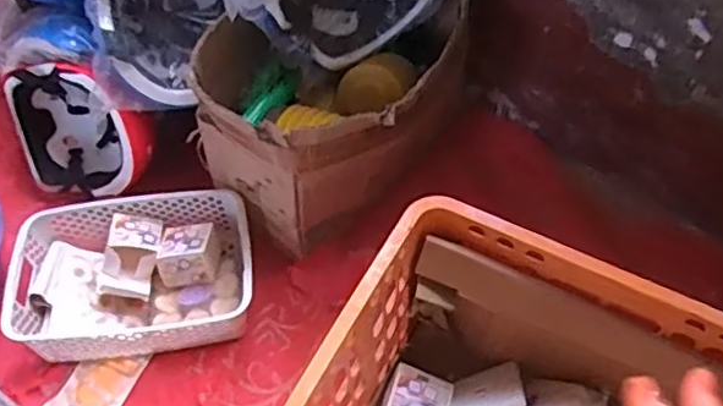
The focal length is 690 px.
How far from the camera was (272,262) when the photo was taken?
0.944m

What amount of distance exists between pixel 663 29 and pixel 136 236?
710 mm

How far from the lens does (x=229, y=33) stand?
85.2 cm

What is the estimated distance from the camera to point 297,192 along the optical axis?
2.724 ft

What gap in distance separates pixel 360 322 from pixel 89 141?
65.0 cm

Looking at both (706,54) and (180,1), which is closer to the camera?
(706,54)

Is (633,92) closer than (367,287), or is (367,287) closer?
(367,287)

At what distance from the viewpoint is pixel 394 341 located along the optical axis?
0.783m

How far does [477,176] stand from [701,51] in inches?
12.99

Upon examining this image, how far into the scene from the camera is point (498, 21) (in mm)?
928

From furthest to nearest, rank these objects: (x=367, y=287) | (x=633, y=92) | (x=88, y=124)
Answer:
(x=88, y=124) > (x=633, y=92) > (x=367, y=287)

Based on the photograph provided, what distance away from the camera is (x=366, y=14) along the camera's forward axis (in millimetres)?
918

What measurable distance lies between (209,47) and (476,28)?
36.5 centimetres

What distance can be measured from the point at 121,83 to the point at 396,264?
0.461 meters

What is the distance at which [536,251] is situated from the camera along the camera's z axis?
65.5 centimetres

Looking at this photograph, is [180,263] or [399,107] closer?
[399,107]

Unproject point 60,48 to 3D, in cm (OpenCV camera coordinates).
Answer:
(-40.4, -20.8, 90.8)

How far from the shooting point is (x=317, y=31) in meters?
0.898

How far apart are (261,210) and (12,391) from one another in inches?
14.89

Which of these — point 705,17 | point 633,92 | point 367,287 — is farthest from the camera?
point 633,92

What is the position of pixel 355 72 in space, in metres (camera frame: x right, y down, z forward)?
(-0.008, -0.166, 0.868)

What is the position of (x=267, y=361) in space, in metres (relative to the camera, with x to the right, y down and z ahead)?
(-0.122, 0.203, 0.898)

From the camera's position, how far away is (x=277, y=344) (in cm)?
91.0
